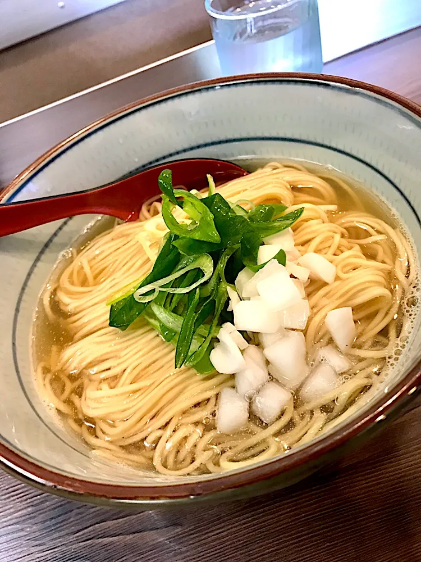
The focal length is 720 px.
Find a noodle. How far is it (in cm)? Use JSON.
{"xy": [184, 401], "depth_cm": 28.1}
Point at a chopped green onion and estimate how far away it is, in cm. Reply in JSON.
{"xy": [160, 284], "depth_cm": 28.0}
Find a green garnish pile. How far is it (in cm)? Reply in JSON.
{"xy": [198, 269], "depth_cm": 27.9}
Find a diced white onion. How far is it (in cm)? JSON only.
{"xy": [288, 358], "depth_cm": 26.4}
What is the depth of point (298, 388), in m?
0.27
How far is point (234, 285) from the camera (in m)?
0.28
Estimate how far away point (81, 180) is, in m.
0.34
